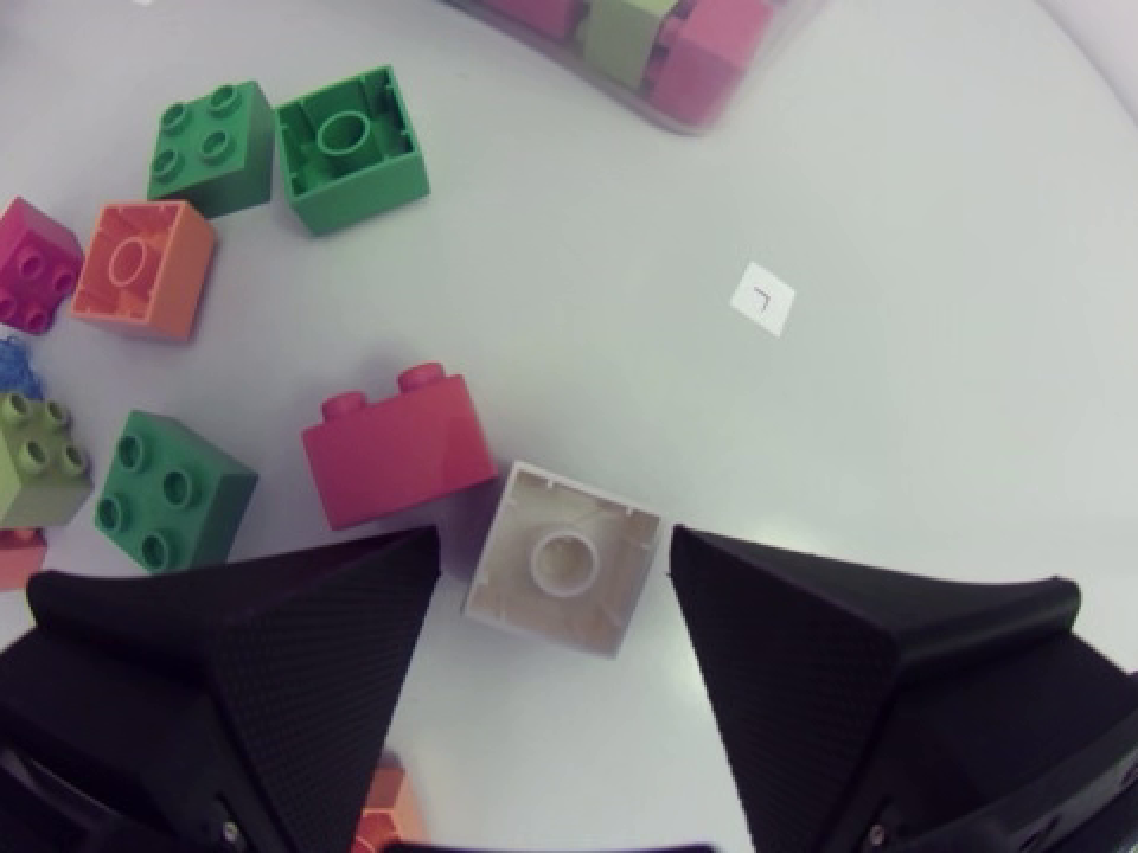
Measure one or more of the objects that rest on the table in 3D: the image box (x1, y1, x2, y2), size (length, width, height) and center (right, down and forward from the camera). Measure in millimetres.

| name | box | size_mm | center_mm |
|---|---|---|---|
| green toy block | [277, 66, 429, 235] | [39, 33, 24] | [-54, -66, 113] |

